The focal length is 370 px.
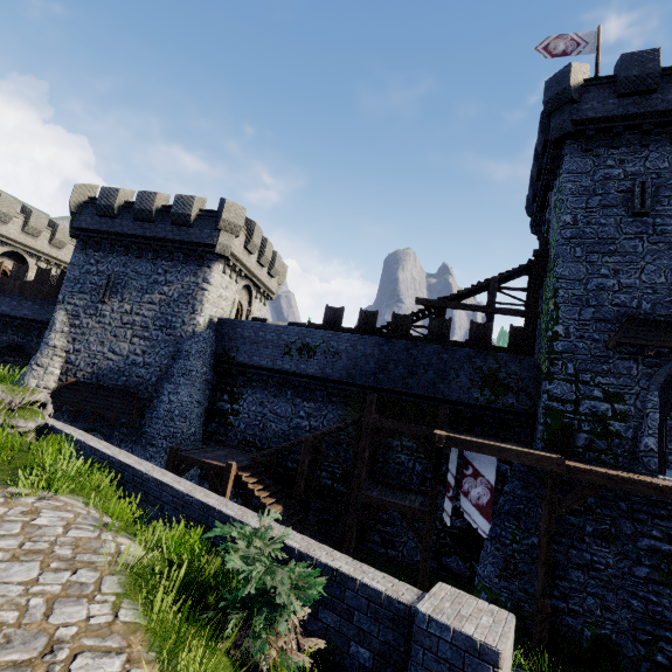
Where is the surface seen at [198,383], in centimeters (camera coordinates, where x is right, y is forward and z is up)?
(-773, 2092, -265)

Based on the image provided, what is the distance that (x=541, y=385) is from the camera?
1636 cm

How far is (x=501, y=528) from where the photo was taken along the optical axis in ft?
46.3

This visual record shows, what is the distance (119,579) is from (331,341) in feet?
54.5

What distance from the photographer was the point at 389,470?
745 inches

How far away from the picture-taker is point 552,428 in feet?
49.0

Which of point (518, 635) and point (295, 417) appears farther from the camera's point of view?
point (295, 417)

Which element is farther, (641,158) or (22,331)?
(22,331)

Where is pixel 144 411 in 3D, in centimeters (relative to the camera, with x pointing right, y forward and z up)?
(-1073, 2093, -422)

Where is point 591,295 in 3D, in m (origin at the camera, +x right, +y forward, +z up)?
(10.39, 15.28, 1.68)

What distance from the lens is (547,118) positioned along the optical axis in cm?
1910

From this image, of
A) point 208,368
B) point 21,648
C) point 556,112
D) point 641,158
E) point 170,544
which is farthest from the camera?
point 208,368

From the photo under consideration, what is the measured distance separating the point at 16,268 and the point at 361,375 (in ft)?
86.2

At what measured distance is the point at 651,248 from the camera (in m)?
14.8

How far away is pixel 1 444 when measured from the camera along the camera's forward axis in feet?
25.1

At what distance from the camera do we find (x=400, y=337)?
67.2 ft

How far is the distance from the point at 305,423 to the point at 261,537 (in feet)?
52.9

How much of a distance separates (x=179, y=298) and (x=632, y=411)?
2219 cm

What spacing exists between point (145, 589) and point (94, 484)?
3.83 metres

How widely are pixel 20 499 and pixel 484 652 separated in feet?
21.8

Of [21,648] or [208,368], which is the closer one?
[21,648]

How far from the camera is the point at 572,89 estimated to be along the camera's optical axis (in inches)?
639

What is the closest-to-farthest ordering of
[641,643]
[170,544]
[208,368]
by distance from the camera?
[170,544], [641,643], [208,368]
